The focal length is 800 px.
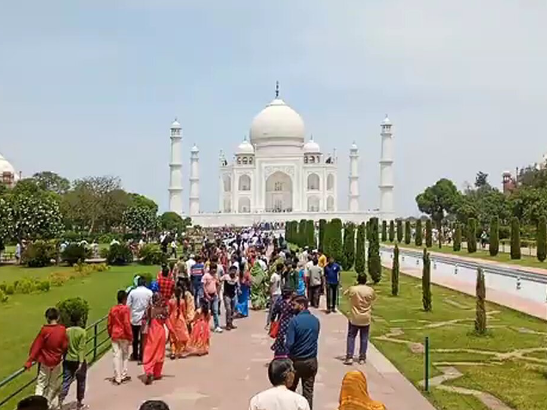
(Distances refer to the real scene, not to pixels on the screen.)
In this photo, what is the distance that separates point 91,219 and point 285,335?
49.8m

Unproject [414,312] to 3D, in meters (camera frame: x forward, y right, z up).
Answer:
(15.58, 2.72, -2.07)

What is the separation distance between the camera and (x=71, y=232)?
47377mm

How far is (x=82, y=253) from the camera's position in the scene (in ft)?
98.8

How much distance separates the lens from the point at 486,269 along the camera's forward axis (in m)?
27.0

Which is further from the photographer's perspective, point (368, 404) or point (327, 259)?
point (327, 259)

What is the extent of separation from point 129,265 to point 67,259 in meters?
2.38

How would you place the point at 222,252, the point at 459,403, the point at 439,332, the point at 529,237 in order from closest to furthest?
the point at 459,403
the point at 439,332
the point at 222,252
the point at 529,237

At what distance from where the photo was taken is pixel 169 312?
10319mm

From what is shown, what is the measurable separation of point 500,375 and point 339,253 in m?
16.9

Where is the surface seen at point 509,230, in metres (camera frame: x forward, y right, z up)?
(47.15, 13.70, -1.46)

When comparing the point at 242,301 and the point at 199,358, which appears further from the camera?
the point at 242,301

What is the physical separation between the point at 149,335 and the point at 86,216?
47.4 meters

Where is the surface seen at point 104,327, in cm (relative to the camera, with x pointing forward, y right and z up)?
(1343, -283, -206)

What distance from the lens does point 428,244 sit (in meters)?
45.5

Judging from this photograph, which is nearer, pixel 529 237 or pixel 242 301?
pixel 242 301

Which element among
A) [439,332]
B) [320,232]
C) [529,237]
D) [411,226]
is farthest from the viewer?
[411,226]

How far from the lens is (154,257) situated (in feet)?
101

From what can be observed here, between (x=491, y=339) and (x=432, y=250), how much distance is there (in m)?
31.2

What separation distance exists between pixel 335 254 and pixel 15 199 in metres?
14.2

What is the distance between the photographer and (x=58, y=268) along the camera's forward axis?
95.6 feet

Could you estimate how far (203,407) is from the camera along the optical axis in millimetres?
7778

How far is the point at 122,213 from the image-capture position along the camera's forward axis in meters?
54.2
